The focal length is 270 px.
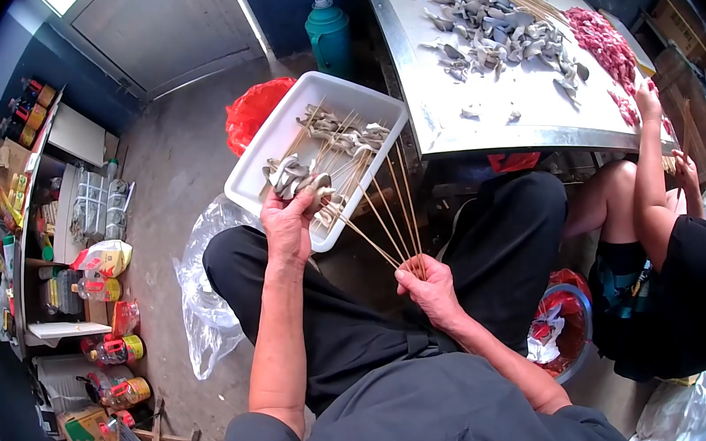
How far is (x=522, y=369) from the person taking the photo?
0.287 metres

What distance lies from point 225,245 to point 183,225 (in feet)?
2.248

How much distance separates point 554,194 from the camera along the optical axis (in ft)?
1.044

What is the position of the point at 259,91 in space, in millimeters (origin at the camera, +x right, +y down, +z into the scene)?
(-275, -388, 711)

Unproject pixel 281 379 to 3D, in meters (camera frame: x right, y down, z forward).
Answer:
(-0.097, 0.212, 0.309)

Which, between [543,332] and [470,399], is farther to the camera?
[543,332]

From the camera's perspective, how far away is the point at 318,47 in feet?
2.455

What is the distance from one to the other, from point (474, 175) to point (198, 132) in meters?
1.103

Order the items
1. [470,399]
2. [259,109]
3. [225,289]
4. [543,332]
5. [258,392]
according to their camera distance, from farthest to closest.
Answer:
[259,109]
[543,332]
[225,289]
[258,392]
[470,399]

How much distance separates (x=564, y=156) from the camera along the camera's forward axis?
0.805 m

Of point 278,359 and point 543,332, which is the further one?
point 543,332

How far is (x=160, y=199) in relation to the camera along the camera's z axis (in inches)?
36.70

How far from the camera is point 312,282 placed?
43.5 cm

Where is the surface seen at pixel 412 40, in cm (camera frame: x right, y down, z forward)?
(10.4, -32.0, 39.3)

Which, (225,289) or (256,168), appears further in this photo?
(256,168)

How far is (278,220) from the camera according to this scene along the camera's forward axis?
0.356 metres

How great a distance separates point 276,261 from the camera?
35.2 cm

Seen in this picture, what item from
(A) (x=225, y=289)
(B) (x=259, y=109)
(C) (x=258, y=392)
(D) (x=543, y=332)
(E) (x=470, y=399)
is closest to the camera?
(E) (x=470, y=399)

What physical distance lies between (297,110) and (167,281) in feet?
2.631

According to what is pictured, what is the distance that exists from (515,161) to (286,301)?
66.5 centimetres

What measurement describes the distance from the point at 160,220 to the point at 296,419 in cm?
98.1

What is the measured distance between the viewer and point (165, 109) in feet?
3.491

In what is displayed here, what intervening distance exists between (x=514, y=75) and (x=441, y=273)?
36.9 centimetres
